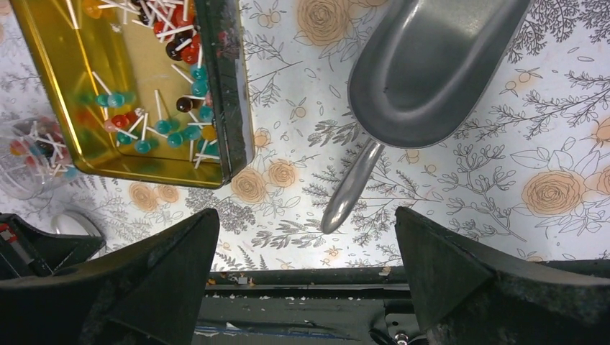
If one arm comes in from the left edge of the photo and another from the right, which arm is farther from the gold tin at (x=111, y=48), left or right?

right

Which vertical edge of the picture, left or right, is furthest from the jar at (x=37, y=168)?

right

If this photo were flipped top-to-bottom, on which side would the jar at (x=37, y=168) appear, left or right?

left

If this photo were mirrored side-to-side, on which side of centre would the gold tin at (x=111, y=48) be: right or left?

right

